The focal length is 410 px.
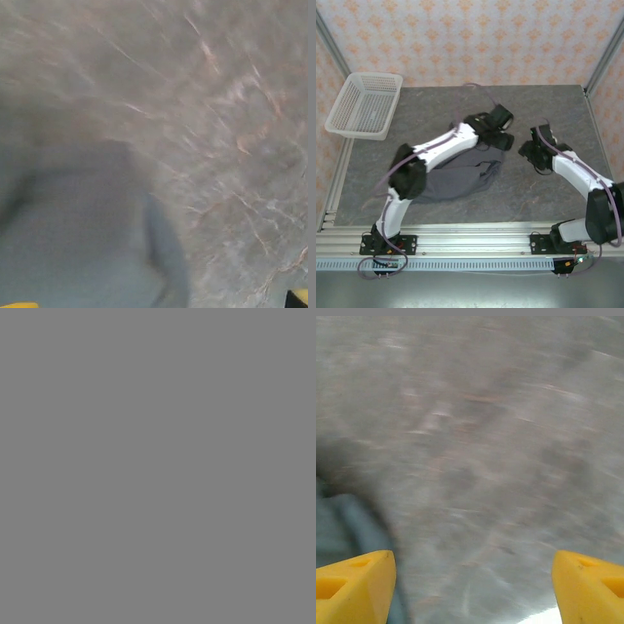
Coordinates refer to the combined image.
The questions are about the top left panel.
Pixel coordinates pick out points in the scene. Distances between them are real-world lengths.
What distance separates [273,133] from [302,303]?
0.520 feet

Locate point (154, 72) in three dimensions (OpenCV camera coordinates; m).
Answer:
(0.000, -0.045, 0.224)

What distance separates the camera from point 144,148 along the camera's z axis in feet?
0.72

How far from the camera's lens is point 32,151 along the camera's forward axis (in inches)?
8.29

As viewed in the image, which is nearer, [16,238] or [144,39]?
[16,238]

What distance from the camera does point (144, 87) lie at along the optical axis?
0.730ft

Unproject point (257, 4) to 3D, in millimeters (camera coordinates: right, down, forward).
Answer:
(61, -88, 237)

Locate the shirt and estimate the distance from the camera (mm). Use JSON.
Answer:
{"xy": [38, 254], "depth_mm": 205}

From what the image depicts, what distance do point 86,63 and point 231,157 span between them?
0.10m

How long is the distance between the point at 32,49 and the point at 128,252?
0.392 ft

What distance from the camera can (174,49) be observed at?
227 millimetres

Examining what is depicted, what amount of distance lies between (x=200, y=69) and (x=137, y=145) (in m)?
0.06

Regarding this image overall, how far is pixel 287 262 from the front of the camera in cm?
22.2

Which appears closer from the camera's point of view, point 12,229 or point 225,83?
point 12,229

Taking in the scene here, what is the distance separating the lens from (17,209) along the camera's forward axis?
0.676 ft

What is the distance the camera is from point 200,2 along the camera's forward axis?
23.3 centimetres

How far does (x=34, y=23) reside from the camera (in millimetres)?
218
